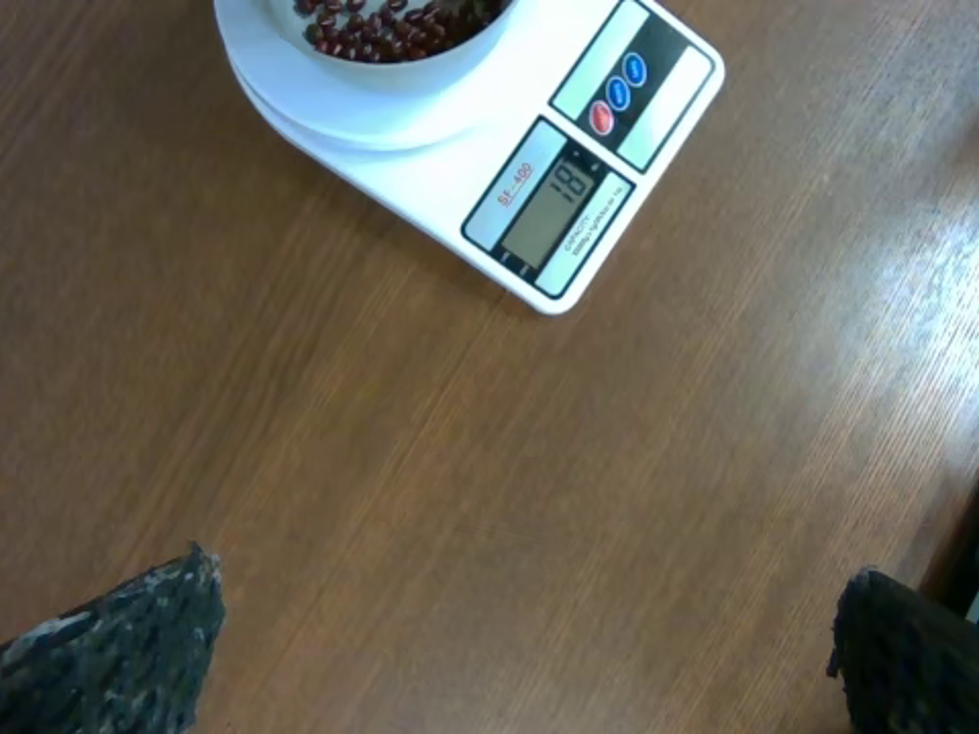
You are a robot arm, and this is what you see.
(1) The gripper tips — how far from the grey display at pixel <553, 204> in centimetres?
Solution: Approx. 23.8 cm
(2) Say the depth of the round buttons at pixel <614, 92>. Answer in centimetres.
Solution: Approx. 31.1 cm
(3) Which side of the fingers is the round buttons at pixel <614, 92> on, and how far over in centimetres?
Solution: Right by 3.5 cm
